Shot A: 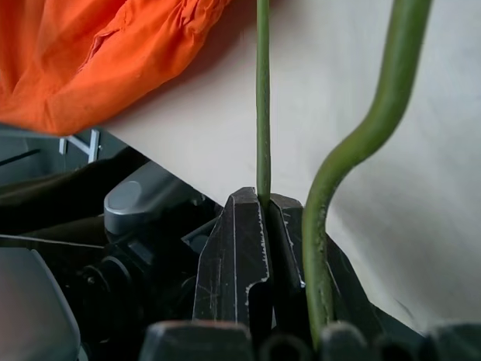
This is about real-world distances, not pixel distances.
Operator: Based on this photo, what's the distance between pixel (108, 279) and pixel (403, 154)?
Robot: 0.299m
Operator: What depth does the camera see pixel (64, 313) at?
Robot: 0.256m
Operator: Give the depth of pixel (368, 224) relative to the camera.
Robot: 0.129m
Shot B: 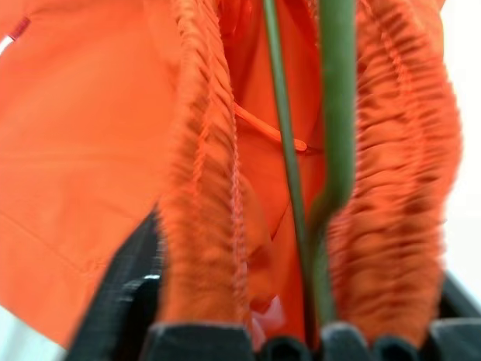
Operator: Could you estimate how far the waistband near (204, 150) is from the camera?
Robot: 0.068m
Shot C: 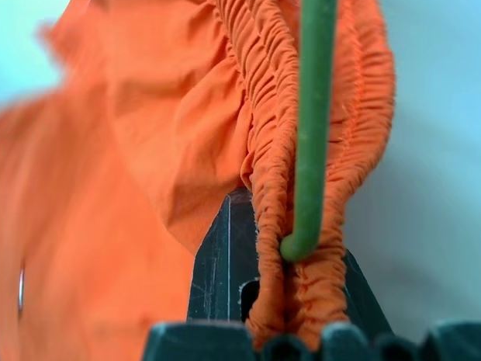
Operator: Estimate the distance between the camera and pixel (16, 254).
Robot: 0.215m
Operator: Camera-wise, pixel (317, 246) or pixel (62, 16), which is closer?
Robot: pixel (317, 246)
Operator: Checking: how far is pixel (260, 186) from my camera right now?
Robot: 0.070m
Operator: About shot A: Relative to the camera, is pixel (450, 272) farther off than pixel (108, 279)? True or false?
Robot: false
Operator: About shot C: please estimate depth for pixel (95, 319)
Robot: 0.182m
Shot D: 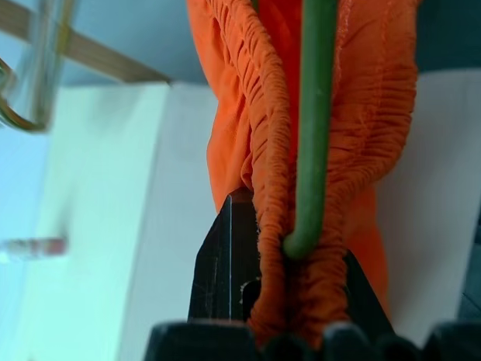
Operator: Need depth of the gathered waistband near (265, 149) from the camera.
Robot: 0.069m
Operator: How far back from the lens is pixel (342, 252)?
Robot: 0.061m
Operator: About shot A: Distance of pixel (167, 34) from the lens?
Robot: 0.155m
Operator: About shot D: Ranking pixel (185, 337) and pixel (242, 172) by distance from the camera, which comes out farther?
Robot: pixel (242, 172)
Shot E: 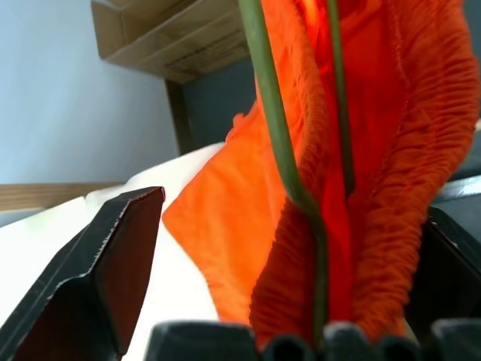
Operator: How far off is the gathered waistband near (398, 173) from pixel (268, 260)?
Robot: 0.037m
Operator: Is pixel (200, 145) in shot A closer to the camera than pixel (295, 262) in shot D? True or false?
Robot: false
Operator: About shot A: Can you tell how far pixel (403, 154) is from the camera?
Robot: 0.119m
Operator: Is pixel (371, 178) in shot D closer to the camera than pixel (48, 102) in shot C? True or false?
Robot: true
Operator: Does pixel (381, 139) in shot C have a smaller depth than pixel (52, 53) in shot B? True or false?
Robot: true
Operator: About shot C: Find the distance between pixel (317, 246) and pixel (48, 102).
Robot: 0.248m
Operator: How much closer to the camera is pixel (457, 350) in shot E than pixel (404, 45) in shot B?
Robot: 0.023m
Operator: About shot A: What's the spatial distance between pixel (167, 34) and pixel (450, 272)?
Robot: 0.164m
